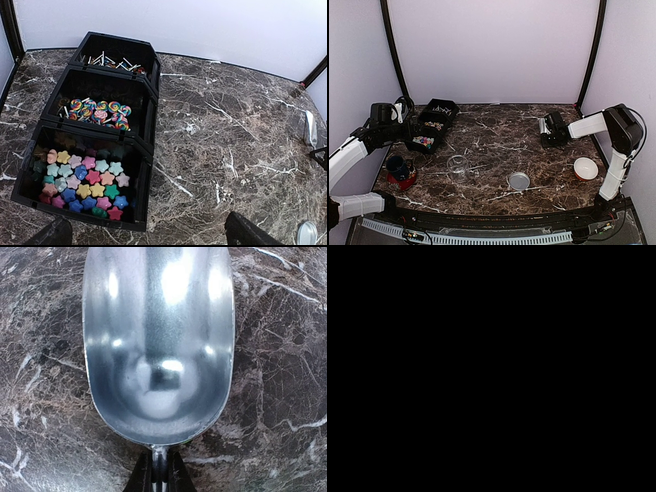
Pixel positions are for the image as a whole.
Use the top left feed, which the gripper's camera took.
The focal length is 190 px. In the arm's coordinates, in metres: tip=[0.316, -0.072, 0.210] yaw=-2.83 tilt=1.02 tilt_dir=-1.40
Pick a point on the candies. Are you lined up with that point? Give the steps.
Candies: at (81, 171)
Going straight down, the gripper lands at: (118, 234)
Offset right in the image ~ -0.065 m
Offset up in the image ~ 0.093 m
Image right, in the arm's axes = (cos(yaw), sin(yaw)) = (cos(-2.83), sin(-2.83)) = (-0.952, -0.307)
Image up, in the arm's axes = (-sin(yaw), cos(yaw)) = (0.307, -0.952)
Move = offset right * image right + offset up * image up = -0.065 * (-0.952, -0.307) + 0.093 * (0.307, -0.952) = (0.090, -0.069) m
Goal = tip + move = (0.316, -0.072) + (0.090, -0.069) = (0.406, -0.141) m
Distance to move = sqrt(0.090**2 + (-0.069)**2) = 0.113 m
Lined up (within 0.02 m)? 0.113 >= 0.02, so no
